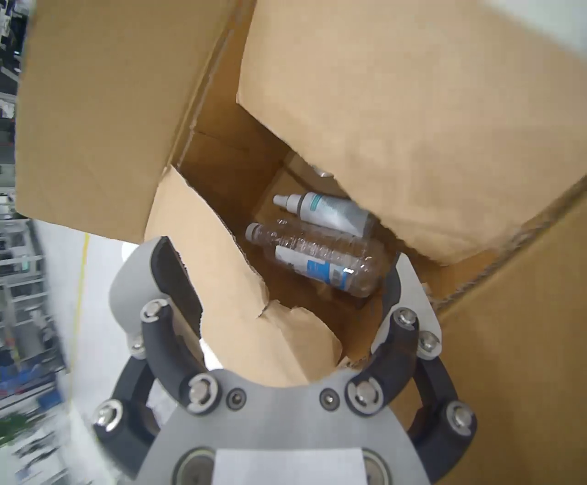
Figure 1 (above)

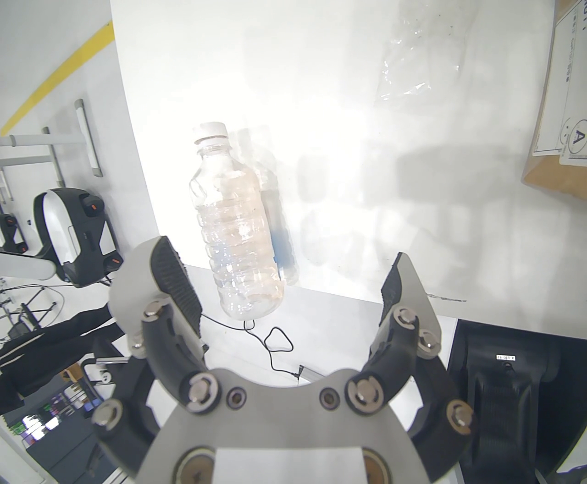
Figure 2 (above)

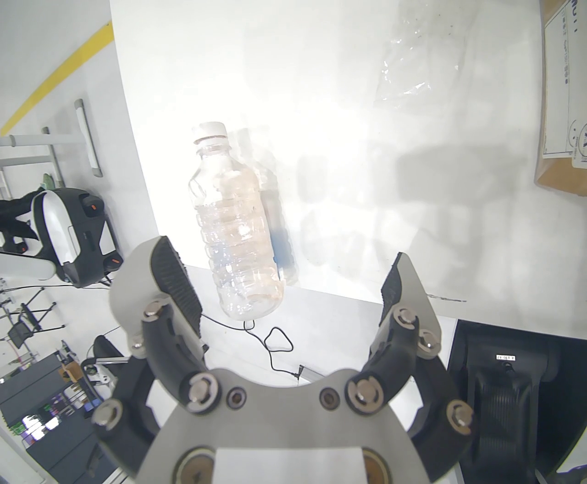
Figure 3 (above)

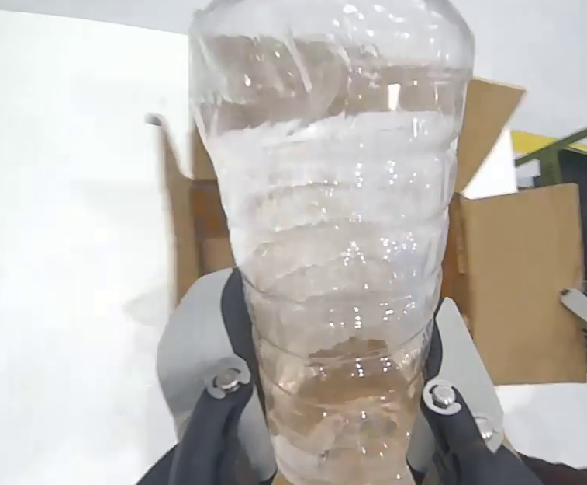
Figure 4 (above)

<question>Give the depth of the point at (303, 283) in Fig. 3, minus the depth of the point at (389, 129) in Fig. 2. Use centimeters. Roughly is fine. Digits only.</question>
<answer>8</answer>
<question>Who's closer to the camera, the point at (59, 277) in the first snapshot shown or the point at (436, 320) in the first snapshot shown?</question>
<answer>point at (436, 320) in the first snapshot shown</answer>
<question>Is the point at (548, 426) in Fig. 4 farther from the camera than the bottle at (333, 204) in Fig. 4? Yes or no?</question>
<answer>yes</answer>
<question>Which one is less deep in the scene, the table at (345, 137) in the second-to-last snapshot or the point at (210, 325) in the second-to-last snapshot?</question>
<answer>table at (345, 137) in the second-to-last snapshot</answer>
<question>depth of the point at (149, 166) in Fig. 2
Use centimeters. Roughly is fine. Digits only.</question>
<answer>29</answer>
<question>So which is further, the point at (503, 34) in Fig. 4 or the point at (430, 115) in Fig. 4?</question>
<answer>point at (503, 34) in Fig. 4</answer>
